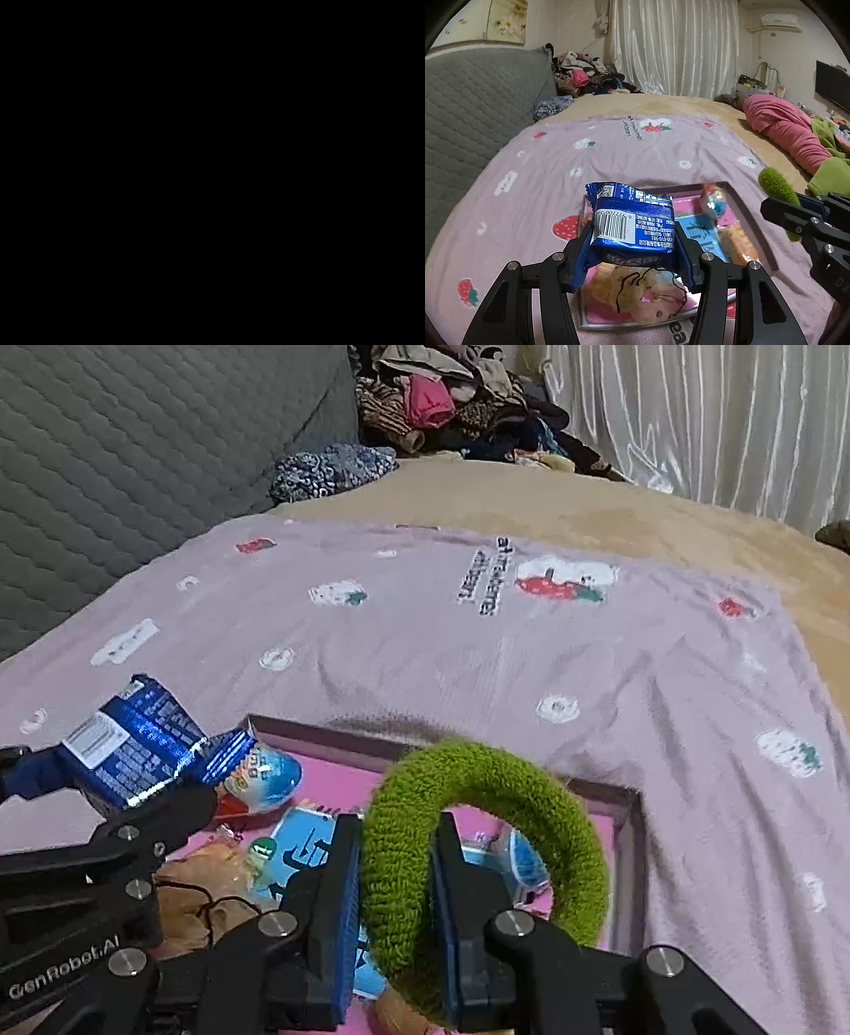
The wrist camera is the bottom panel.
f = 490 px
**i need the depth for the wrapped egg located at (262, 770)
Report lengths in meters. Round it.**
0.31 meters

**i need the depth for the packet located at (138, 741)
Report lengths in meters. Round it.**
0.16 meters

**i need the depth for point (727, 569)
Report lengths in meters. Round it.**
0.76 meters

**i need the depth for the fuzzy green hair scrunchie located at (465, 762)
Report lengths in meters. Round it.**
0.13 meters

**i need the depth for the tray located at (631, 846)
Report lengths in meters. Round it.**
0.29 meters

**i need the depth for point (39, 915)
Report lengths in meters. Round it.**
0.08 meters

